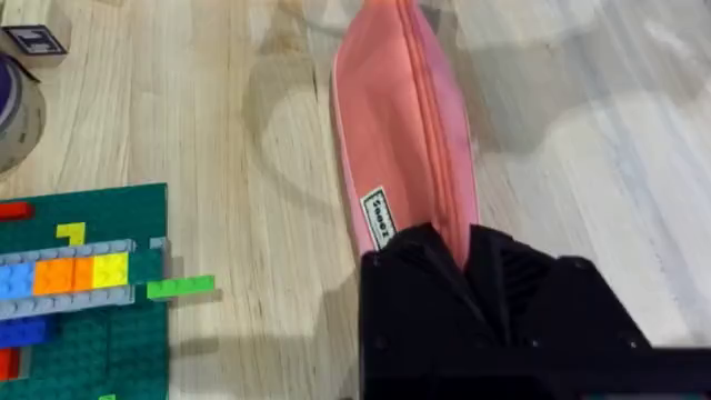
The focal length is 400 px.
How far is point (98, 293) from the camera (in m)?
0.195
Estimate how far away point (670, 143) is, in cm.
33.2
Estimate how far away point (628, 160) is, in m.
0.322
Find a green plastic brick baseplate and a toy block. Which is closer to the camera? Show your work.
Green plastic brick baseplate: at (104, 357), depth ≈ 23.1 cm
Toy block: at (171, 288), depth ≈ 19.9 cm
Compare the depths: 19.9 < 23.1
Answer: toy block
